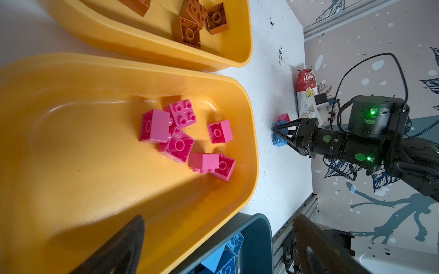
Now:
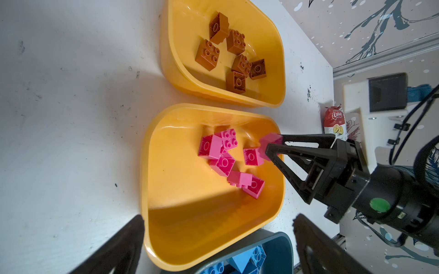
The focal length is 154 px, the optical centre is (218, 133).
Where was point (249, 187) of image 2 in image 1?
[217, 170]
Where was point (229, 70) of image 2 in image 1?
[175, 17]
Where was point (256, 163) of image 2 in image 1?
[223, 140]
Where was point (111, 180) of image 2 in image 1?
out of view
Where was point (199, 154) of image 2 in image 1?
[140, 139]
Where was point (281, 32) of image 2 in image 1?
out of view
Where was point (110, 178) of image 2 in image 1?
out of view
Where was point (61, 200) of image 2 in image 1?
out of view
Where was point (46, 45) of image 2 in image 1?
out of view
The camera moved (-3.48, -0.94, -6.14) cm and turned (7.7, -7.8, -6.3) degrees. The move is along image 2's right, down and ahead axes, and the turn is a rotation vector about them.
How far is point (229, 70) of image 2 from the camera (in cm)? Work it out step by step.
Match in image 1: (175, 17)
Lens distortion: small, but non-square pixels can throw off triangulation
Depth by eye ≈ 30.6 cm
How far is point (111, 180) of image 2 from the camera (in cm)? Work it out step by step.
Match in image 1: out of view, so can't triangulate
Depth by eye ≈ 17.7 cm
